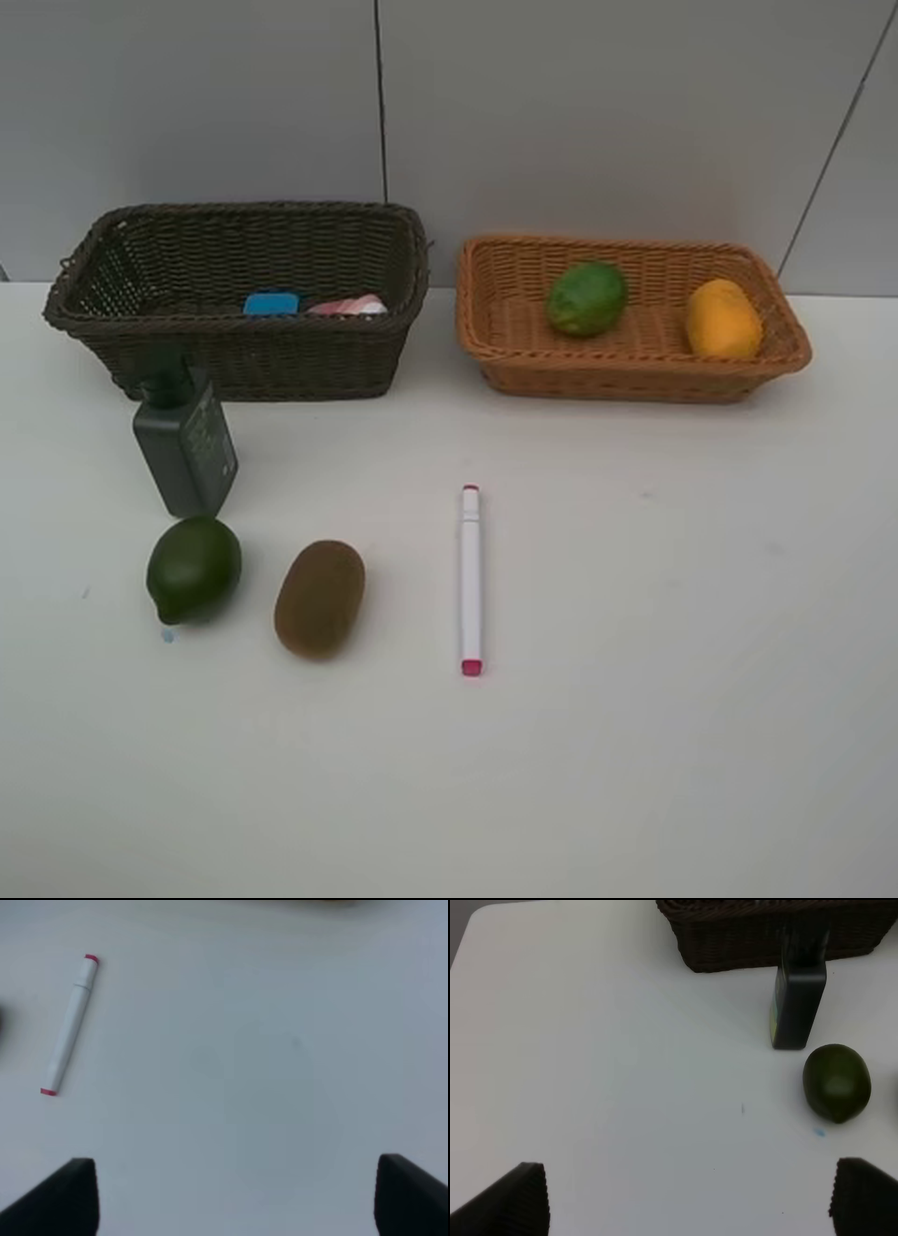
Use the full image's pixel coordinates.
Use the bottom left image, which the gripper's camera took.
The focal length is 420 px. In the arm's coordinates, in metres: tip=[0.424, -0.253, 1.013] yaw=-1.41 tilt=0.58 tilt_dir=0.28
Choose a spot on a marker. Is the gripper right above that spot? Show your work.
Marker: pixel (69, 1026)
Where the gripper would land: (250, 1156)
Error right in the image ≈ -0.183 m
Error up in the image ≈ 0.131 m
Image right, in the arm's axes = (cos(yaw), sin(yaw)) = (cos(-1.41), sin(-1.41)) = (0.160, -0.987)
Image up, in the arm's axes = (-sin(yaw), cos(yaw)) = (0.987, 0.160)
Move = error right × image right + error up × image up = -0.183 × (0.160, -0.987) + 0.131 × (0.987, 0.160) = (0.100, 0.202) m
Goal = tip + move = (0.424, -0.253) + (0.100, 0.202) = (0.524, -0.051) m
Length of the move = √(0.100² + 0.202²) = 0.225 m
Lined up (within 0.02 m)? 0.225 ≥ 0.02, so no
